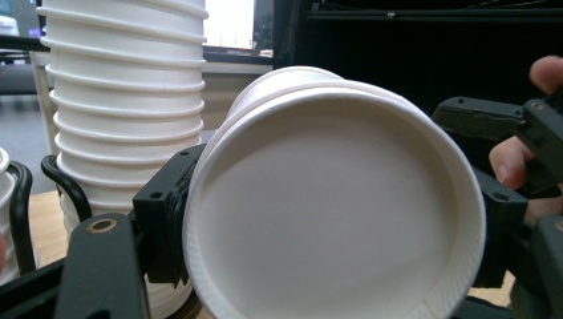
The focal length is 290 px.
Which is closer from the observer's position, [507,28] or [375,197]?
[375,197]

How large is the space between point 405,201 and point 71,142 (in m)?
0.172

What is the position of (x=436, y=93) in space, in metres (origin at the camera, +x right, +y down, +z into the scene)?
(0.572, -0.243, 1.058)

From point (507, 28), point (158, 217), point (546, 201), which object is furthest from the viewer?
point (507, 28)

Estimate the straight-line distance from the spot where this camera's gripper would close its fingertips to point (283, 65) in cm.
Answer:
157.9

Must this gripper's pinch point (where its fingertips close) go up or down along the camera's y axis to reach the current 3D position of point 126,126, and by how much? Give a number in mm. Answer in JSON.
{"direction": "up", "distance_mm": 25}

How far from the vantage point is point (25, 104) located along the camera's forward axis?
116.69 inches

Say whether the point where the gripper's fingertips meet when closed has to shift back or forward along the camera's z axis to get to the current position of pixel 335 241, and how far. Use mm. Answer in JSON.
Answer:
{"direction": "back", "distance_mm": 38}

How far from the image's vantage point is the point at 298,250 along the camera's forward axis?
7.6 cm

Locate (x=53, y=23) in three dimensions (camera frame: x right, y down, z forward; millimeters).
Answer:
(-111, -67, 140)

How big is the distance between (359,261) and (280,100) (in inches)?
1.82

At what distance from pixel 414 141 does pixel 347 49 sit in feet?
4.598

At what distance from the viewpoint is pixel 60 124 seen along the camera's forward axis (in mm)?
159

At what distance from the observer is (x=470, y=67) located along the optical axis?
951 mm

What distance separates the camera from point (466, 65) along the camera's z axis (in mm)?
960

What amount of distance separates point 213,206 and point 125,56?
0.109 metres

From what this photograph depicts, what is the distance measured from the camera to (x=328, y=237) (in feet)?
0.246

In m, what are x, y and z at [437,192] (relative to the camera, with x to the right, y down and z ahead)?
(0.040, 0.008, 0.073)

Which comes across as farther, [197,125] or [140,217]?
[197,125]

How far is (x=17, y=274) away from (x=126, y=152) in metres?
0.082

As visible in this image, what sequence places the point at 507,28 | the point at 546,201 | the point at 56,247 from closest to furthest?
1. the point at 546,201
2. the point at 56,247
3. the point at 507,28

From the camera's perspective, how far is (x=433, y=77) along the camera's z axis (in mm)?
1056

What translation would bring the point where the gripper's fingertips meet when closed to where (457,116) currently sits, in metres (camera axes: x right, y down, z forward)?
(0.087, -0.031, 0.044)

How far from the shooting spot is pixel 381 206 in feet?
0.242

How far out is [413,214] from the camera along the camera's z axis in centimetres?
7.4

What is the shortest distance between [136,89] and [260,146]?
0.357ft

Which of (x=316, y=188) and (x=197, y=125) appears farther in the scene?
(x=197, y=125)
